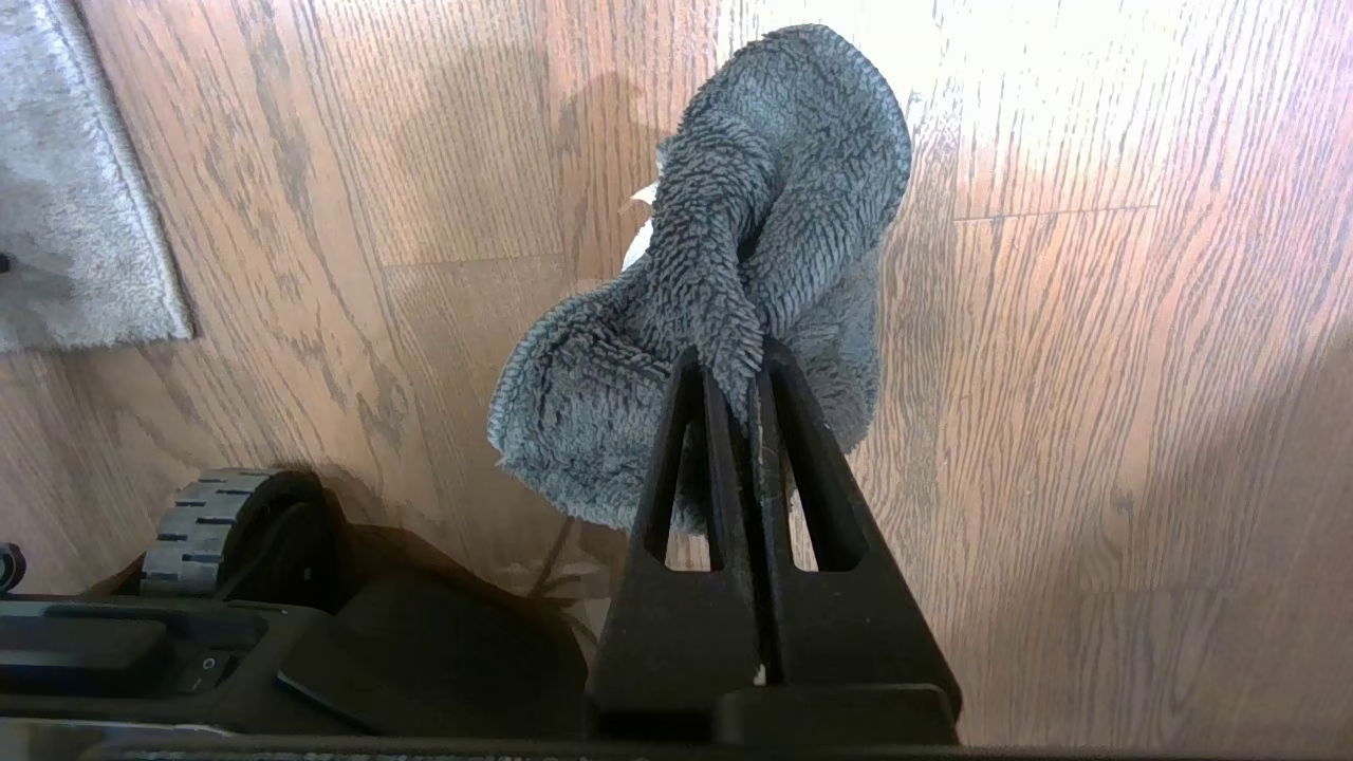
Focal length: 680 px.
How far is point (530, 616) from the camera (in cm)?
57.8
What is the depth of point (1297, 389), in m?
0.486
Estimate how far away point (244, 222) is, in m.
0.459
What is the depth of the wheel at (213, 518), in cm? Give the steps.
Physical span ≈ 6.4 cm
Edge pixels: (187, 486), (248, 559)
Apparent span = sqrt((248 - 187)^2 + (559 - 486)^2) = 95 px
Distance = focal length * physical span / apparent span = 680 * 6.4 / 95 = 45.8 cm
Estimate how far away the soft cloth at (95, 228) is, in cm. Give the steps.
Physical span ≈ 18.8 cm
Edge pixels: (95, 57), (95, 345)
Apparent span = 345 - 57 = 288 px
Distance = focal length * physical span / apparent span = 680 * 18.8 / 288 = 44.4 cm
